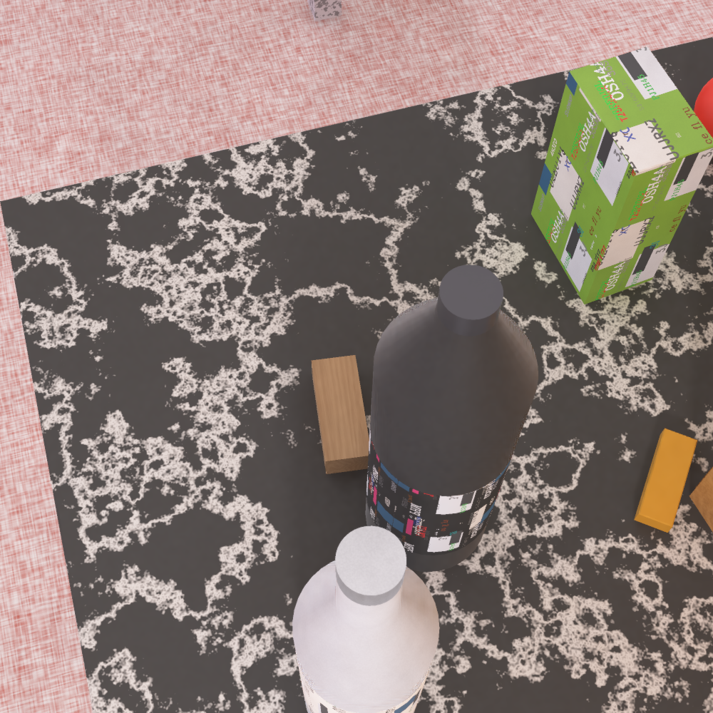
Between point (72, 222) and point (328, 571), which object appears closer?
point (328, 571)

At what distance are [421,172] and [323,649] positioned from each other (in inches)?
19.75

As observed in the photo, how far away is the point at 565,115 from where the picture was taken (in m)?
0.770

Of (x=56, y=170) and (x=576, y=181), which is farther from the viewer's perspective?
(x=56, y=170)

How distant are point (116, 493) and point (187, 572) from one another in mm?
82

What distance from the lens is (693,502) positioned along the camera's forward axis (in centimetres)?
77.8

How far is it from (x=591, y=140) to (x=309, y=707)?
1.397 ft

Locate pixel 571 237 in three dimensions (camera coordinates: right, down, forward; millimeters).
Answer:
(169, -94, 833)

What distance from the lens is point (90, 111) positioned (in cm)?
186.7

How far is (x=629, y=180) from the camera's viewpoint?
28.10 inches

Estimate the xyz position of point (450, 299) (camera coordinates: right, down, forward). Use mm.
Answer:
(44, -27, 494)

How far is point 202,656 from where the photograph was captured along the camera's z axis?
723mm

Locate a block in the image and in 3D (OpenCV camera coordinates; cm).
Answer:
(341, 414), at (-1.1, 4.3, 78.0)

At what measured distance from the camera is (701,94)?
899 mm

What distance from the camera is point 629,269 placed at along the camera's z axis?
831 mm

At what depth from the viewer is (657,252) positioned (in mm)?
823

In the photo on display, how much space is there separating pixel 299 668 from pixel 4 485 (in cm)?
108.1

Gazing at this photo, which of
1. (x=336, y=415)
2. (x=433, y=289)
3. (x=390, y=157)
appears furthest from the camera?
(x=390, y=157)
